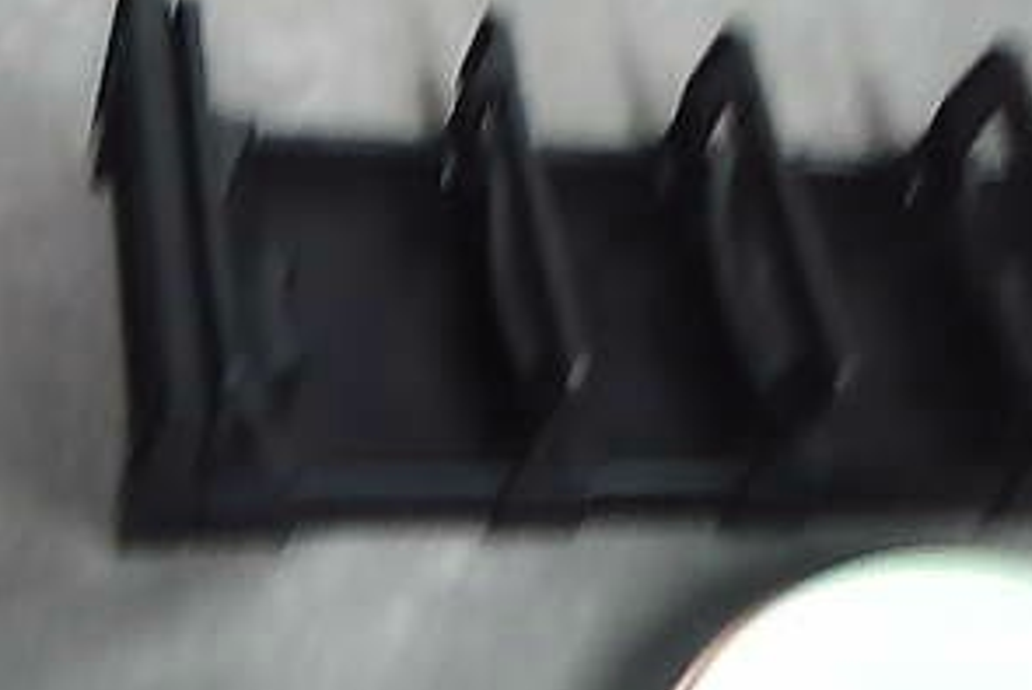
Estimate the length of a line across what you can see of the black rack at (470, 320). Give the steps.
Real size: about 12.1 cm
Edge pixels: (743, 36), (743, 516)
Apparent size = 516 - 36 = 480 px
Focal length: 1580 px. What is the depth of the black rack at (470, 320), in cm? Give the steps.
Distance = focal length * real size / apparent size = 1580 * 12.1 / 480 = 39.8 cm
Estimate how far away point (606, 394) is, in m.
0.410
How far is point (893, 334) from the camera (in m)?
0.447
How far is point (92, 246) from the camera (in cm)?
41.9
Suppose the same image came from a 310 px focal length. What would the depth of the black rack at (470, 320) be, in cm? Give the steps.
Distance = focal length * real size / apparent size = 310 * 12.1 / 480 = 7.8 cm
